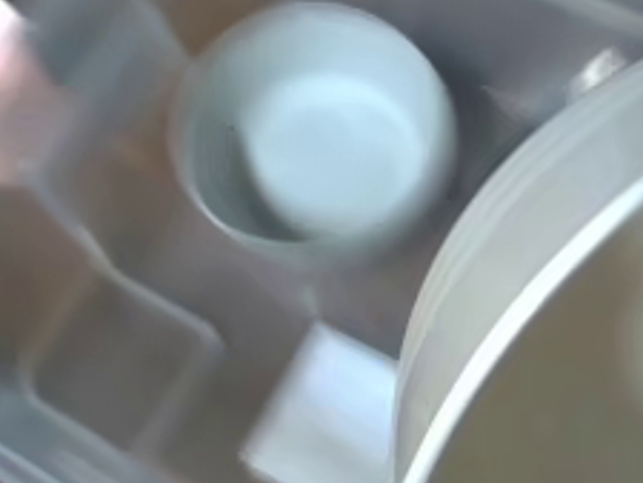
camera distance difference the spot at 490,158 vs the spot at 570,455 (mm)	318
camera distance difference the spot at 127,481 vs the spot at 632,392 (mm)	300
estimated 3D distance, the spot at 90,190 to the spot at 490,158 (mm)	186
